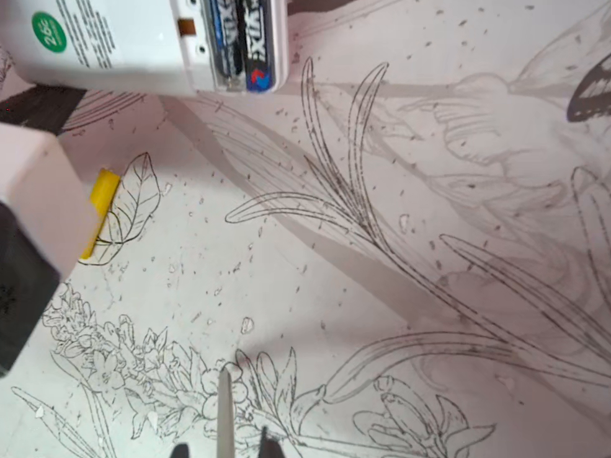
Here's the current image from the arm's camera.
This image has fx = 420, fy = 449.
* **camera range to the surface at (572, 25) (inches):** 6.1
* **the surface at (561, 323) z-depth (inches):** 5.6
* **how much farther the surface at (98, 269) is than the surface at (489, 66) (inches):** 1.3
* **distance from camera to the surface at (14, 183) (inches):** 3.0
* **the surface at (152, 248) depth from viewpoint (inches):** 7.3
